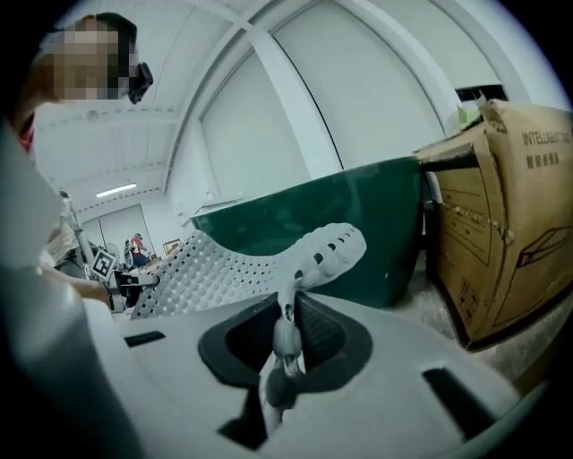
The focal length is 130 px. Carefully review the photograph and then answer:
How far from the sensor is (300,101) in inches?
31.60

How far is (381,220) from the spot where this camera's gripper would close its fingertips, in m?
0.335

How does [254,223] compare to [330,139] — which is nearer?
[254,223]

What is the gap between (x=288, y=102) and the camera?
2.789 feet

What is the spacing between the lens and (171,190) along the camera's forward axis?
137.13 inches

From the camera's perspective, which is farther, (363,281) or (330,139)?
(330,139)

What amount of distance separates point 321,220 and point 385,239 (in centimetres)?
18.9

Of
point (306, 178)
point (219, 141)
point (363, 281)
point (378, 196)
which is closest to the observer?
point (378, 196)

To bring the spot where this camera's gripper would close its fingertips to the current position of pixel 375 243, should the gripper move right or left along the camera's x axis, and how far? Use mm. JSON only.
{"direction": "right", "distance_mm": 254}

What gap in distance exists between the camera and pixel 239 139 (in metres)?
1.428

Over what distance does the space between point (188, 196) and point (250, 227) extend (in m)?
2.954

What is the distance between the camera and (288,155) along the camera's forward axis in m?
1.151

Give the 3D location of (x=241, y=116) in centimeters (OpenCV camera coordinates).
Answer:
(-53.9, -131.8, 130.2)

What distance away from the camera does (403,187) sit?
10.78 inches

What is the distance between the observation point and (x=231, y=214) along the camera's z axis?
18.72 inches

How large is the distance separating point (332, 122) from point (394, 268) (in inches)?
41.52

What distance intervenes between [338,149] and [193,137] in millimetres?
2320

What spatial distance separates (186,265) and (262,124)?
144.3 centimetres

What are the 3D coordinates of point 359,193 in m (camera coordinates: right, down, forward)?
(0.177, -0.081, 0.300)

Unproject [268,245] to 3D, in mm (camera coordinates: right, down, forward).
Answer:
(-62, 63, 451)

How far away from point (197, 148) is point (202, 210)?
1489 mm

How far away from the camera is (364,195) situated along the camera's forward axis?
299 mm

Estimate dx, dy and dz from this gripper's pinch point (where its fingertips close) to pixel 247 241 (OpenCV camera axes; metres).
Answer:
(-0.136, 0.002, 0.377)

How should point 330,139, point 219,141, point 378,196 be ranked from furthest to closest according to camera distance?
point 219,141 → point 330,139 → point 378,196

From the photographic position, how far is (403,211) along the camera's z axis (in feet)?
0.960

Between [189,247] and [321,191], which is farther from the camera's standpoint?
[189,247]

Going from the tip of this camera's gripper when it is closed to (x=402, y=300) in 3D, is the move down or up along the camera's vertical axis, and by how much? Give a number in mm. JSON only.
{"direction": "down", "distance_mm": 253}
